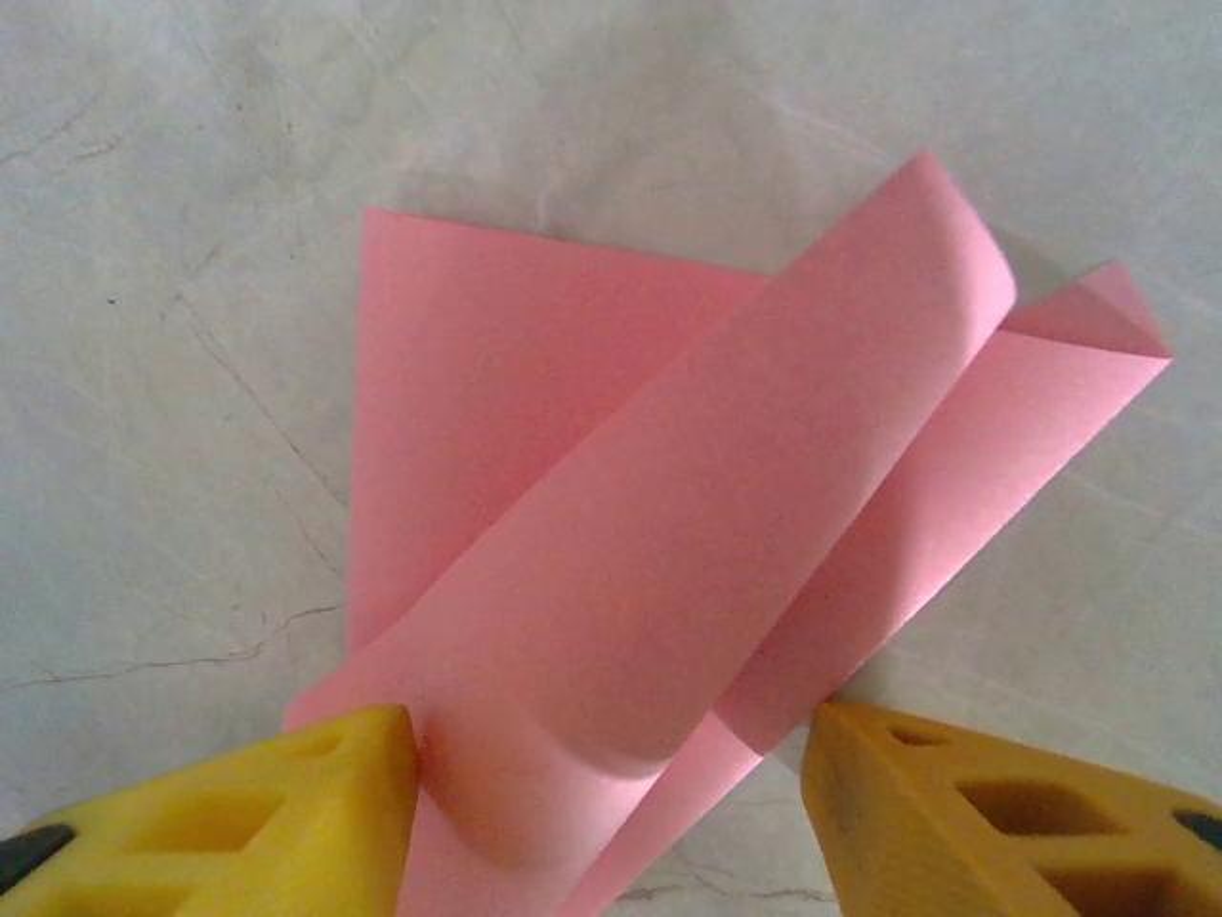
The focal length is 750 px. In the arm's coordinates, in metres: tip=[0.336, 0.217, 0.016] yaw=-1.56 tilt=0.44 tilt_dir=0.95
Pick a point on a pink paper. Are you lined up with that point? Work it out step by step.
Pink paper: pixel (562, 650)
Where the gripper would land: (614, 744)
Error right in the picture: about -0.004 m
Error up in the picture: about 0.014 m
Picture right, in the arm's axes = (cos(yaw), sin(yaw)) = (cos(-1.56), sin(-1.56)) = (0.011, -1.000)
Picture up, in the arm's axes = (-sin(yaw), cos(yaw)) = (1.000, 0.011)
Move = error right * picture right + error up * picture up = -0.004 * (0.011, -1.000) + 0.014 * (1.000, 0.011) = (0.014, 0.004) m
Target = tip + move = (0.336, 0.217) + (0.014, 0.004) = (0.350, 0.221) m
Length of the move = sqrt(0.014^2 + 0.004^2) = 0.015 m
Lined up (within 0.02 m)? 0.015 < 0.02, so yes
